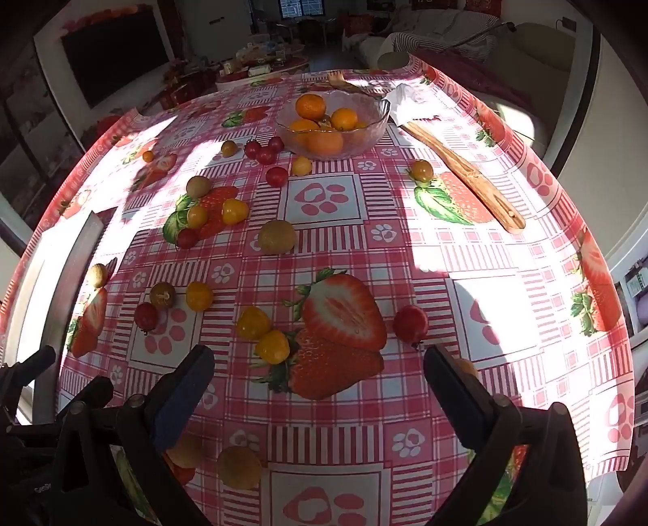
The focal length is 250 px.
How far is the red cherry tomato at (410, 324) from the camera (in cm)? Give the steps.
True span ≈ 2.4 cm
Opposite edges: (403, 343), (417, 306)
Span in pixels = √((417 − 403)² + (343 − 306)²) = 40 px
Distance = focal length × true span / span in pixels = 250 × 2.4 / 40 = 15.0 cm
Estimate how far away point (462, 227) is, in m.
0.184
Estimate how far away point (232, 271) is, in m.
0.186
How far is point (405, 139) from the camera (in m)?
0.262
